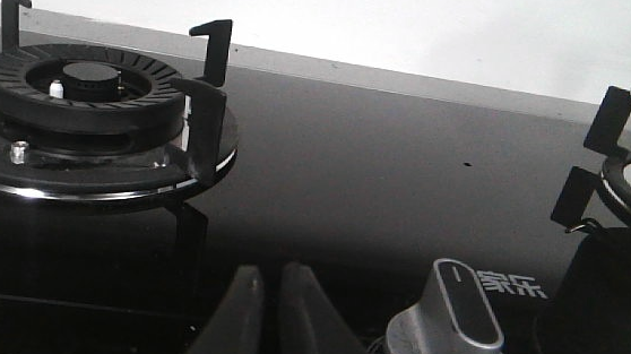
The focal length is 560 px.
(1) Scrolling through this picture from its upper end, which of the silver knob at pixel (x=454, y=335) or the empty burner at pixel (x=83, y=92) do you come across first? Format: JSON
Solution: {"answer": "the empty burner"}
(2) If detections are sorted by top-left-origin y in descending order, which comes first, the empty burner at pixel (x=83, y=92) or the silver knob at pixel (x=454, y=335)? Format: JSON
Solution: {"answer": "the silver knob"}
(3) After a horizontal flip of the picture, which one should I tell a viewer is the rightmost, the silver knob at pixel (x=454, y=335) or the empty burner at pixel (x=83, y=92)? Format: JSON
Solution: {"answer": "the empty burner"}
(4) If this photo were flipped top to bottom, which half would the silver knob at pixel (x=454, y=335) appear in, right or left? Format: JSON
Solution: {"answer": "right"}
